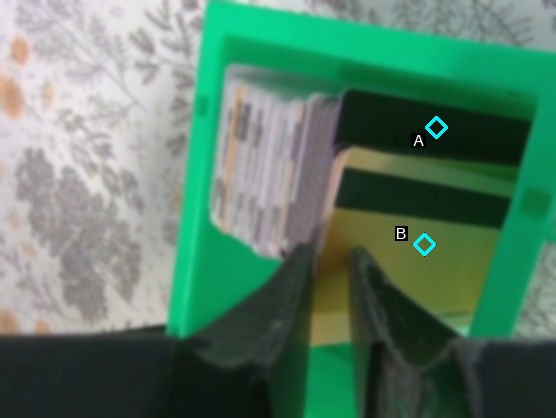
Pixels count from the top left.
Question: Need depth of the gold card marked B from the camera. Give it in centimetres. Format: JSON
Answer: {"answer_cm": 14.7}

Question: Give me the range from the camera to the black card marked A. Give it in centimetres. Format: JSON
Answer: {"answer_cm": 14.2}

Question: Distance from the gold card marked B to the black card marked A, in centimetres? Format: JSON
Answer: {"answer_cm": 3.7}

